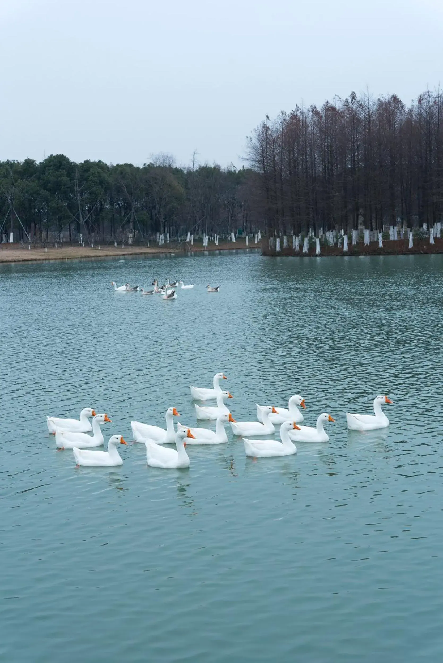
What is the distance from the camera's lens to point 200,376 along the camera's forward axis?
101ft

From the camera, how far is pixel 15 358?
36.0m

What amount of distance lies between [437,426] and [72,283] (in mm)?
59608

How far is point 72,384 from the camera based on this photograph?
98.8 ft

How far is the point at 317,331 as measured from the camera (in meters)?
41.0

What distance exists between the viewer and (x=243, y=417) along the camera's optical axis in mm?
24688

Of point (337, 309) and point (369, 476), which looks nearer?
point (369, 476)

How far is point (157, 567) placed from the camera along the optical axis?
1462cm

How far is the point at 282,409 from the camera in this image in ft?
78.1

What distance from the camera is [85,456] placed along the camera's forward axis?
2041 cm

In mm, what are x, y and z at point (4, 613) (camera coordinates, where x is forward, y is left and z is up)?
(13242, 3667, -4770)

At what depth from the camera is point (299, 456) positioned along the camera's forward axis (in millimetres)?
20875

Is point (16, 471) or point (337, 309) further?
point (337, 309)

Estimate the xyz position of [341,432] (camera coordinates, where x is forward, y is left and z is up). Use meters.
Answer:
(22.83, -3.48, -2.96)

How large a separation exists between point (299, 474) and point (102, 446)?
603 cm

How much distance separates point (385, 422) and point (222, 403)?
5.03 meters

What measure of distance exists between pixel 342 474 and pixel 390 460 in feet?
5.52

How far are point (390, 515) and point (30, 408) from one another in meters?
14.3

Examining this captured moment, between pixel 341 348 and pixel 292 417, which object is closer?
pixel 292 417

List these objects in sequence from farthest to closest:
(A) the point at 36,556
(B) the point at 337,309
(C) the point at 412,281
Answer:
(C) the point at 412,281 > (B) the point at 337,309 > (A) the point at 36,556

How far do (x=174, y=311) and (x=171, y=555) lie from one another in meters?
39.0

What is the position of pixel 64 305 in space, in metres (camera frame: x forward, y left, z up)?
(57.50, 11.48, 1.88)

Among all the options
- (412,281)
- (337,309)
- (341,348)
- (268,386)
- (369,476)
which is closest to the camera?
(369,476)
